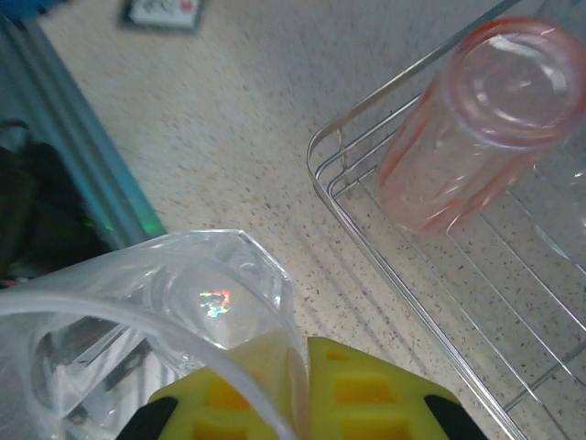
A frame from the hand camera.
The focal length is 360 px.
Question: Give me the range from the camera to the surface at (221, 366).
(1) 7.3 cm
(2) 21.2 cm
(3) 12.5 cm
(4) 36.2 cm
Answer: 1

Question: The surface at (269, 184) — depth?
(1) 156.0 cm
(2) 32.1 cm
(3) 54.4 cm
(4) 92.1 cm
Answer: 2

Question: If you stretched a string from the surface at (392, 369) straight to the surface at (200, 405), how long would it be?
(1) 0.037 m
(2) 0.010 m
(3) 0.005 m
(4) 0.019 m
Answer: 1

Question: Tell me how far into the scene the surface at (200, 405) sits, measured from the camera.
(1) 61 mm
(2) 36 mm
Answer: 1

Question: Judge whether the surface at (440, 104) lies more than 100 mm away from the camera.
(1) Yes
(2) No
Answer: 1

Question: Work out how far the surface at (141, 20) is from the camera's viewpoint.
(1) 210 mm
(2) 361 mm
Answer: 2

